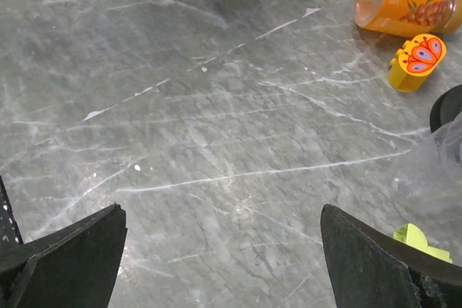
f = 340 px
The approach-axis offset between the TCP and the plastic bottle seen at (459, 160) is 3.5 in.
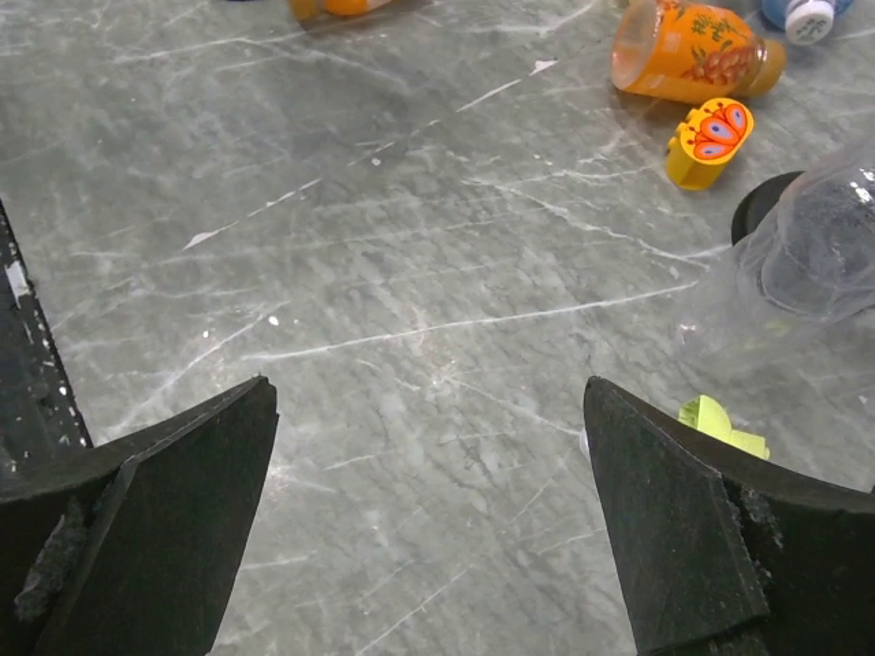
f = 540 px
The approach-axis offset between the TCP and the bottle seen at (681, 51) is 11.6 in.
